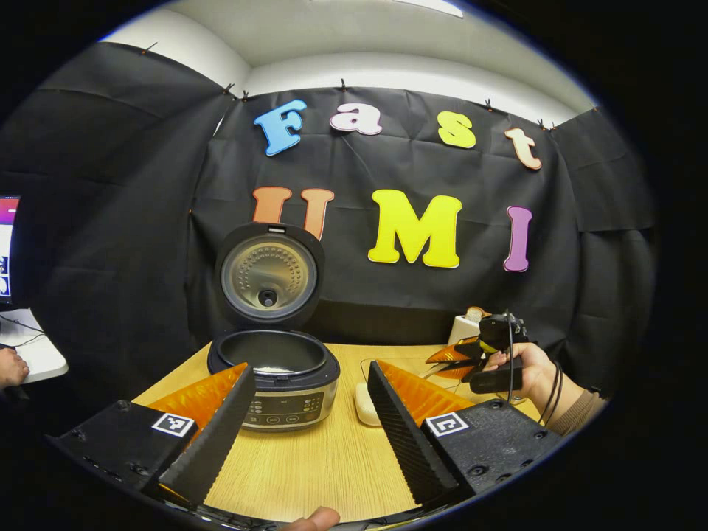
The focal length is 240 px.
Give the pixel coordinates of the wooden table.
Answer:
(318, 456)

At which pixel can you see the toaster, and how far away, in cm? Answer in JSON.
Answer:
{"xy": [463, 324], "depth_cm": 69.6}

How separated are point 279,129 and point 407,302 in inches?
37.17

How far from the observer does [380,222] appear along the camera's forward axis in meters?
0.78

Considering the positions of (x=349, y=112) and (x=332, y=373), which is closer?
(x=332, y=373)

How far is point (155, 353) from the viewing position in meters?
0.60

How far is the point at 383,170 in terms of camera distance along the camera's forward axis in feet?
2.55

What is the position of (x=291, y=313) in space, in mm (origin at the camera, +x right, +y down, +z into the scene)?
(-129, 114, 469)

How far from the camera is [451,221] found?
75.6 centimetres

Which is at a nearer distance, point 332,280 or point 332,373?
point 332,373

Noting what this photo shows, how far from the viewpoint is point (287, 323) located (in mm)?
464

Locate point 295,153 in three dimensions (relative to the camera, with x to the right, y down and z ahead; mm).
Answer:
(-217, -507, 813)

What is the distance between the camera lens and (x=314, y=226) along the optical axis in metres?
0.79

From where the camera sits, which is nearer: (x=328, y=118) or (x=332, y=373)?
(x=332, y=373)

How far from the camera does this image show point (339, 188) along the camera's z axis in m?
0.80

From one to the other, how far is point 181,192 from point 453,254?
1058mm

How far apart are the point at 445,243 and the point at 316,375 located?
2.131ft

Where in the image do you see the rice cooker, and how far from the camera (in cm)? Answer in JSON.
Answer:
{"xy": [282, 383], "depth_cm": 25.9}

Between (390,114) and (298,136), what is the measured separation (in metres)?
0.40

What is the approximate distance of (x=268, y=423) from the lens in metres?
0.25
